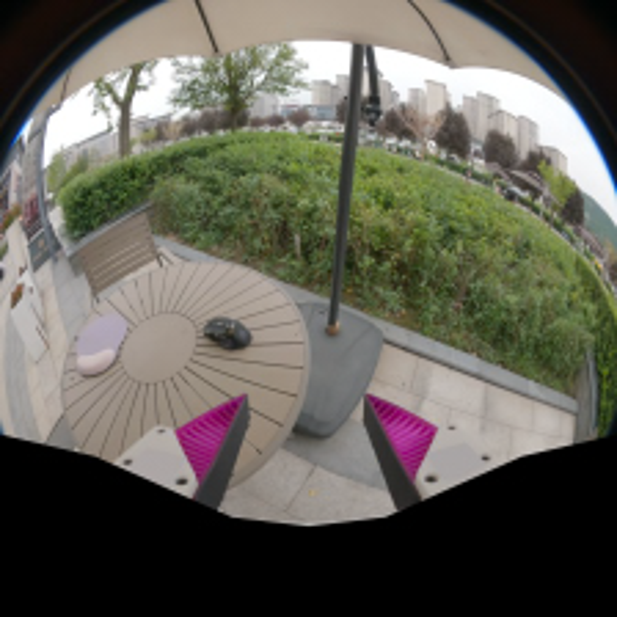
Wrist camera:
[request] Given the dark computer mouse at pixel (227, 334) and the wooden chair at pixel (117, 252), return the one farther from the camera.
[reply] The wooden chair
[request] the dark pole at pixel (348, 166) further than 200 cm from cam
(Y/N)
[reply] N
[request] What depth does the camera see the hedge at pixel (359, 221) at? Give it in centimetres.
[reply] About 158.7 cm
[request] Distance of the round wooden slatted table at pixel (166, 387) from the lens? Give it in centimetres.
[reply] About 46.8 cm
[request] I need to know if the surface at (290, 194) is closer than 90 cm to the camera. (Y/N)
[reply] N
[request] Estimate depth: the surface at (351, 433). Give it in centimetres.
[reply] About 117.5 cm
